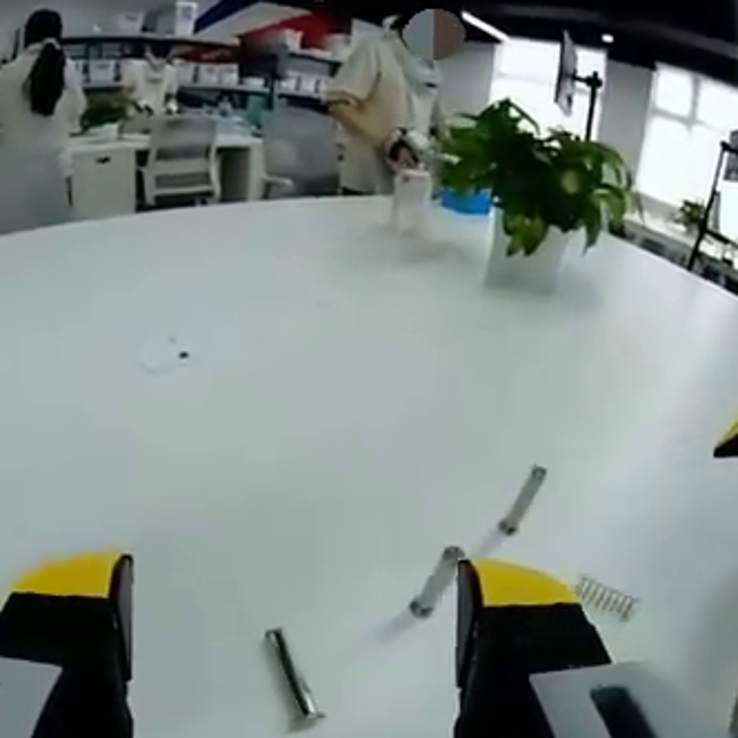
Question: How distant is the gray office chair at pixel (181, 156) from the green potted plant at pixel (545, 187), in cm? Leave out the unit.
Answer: 254.9

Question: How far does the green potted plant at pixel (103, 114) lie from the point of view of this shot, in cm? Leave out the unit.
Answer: 285.5

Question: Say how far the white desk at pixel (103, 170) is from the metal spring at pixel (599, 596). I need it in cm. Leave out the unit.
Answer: 291.5

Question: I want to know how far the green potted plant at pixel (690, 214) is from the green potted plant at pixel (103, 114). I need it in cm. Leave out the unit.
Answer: 476.4

